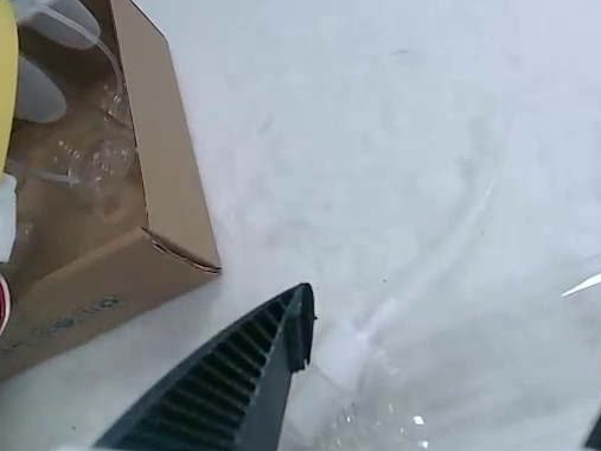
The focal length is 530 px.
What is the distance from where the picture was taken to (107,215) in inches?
11.10

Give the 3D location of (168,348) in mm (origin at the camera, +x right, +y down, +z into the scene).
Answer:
(-57, 53, 238)

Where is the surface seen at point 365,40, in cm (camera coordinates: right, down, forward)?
(3.2, -9.0, 26.1)

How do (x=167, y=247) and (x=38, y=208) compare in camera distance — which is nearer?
(x=167, y=247)

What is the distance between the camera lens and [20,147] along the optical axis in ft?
1.06

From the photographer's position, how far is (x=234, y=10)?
1.000 ft

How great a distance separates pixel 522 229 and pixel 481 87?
68mm

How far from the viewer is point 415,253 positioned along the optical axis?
8.29 inches

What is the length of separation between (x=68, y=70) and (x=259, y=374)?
0.825 feet

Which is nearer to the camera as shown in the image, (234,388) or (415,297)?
(234,388)

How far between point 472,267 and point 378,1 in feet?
0.48

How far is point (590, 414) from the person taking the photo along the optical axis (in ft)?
0.55

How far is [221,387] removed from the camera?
0.10 meters

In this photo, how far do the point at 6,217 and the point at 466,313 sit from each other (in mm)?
161

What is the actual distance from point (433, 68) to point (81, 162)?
194mm

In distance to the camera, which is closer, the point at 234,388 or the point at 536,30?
the point at 234,388

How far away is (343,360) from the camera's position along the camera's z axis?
20.5 centimetres

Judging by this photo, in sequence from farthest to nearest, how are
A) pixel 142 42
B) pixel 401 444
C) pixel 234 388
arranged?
pixel 142 42
pixel 401 444
pixel 234 388

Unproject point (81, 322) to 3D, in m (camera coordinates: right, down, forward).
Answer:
(-0.093, 0.041, 0.236)

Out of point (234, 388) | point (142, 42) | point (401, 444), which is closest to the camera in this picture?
point (234, 388)

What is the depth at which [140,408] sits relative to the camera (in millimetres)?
90

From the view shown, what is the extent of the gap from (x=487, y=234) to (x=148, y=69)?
0.18 meters

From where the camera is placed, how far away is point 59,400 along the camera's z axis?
0.25 m
